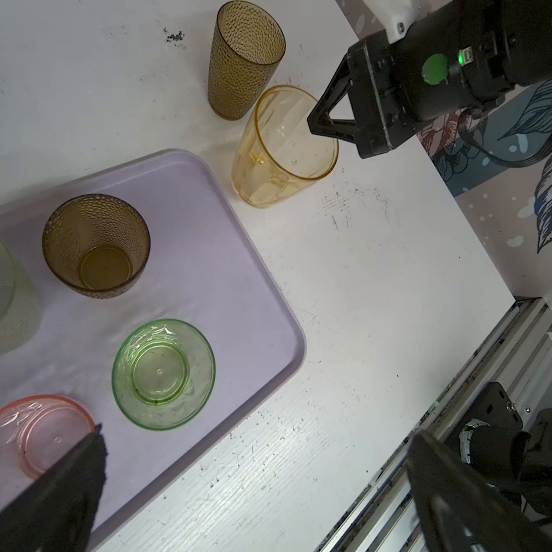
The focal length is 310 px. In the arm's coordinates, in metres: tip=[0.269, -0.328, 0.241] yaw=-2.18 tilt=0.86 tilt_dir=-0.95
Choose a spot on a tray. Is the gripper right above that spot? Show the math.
Tray: at (204, 282)
Where the gripper would land: (167, 404)
Offset right in the picture ≈ 0.030 m
Offset up in the picture ≈ 0.114 m
Picture right, in the arm's axes = (cos(yaw), sin(yaw)) = (cos(-2.18), sin(-2.18)) = (-0.572, -0.820)
Picture up, in the arm's axes = (-sin(yaw), cos(yaw)) = (0.820, -0.572)
Move = offset right × picture right + offset up × picture up = 0.030 × (-0.572, -0.820) + 0.114 × (0.820, -0.572) = (0.076, -0.090) m
Goal = tip + move = (0.269, -0.328) + (0.076, -0.090) = (0.345, -0.418) m
Length of the move = √(0.076² + (-0.090)²) = 0.118 m
Lined up (within 0.02 m)? 0.118 ≥ 0.02, so no
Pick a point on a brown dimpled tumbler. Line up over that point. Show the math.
Brown dimpled tumbler: at (247, 41)
Where the gripper would land: (167, 404)
Offset right in the picture ≈ 0.053 m
Offset up in the picture ≈ 0.375 m
Picture right, in the arm's axes = (cos(yaw), sin(yaw)) = (cos(-2.18), sin(-2.18)) = (-0.572, -0.820)
Picture up, in the arm's axes = (-sin(yaw), cos(yaw)) = (0.820, -0.572)
Move = offset right × picture right + offset up × picture up = 0.053 × (-0.572, -0.820) + 0.375 × (0.820, -0.572) = (0.277, -0.258) m
Goal = tip + move = (0.269, -0.328) + (0.277, -0.258) = (0.546, -0.586) m
Length of the move = √(0.277² + (-0.258)²) = 0.379 m
Already lined up (within 0.02 m)? 0.379 ≥ 0.02, so no
